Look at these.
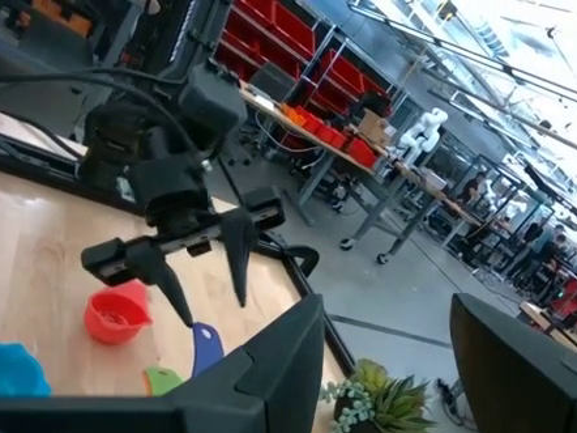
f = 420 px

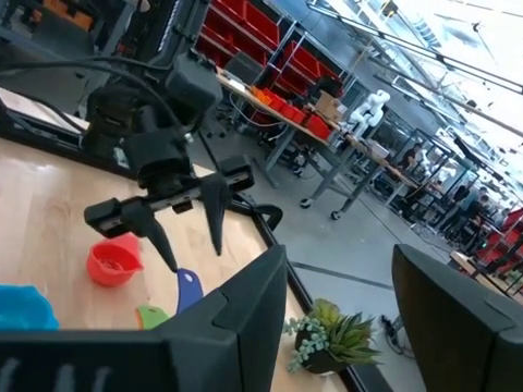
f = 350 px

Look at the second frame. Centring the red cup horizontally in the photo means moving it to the right.
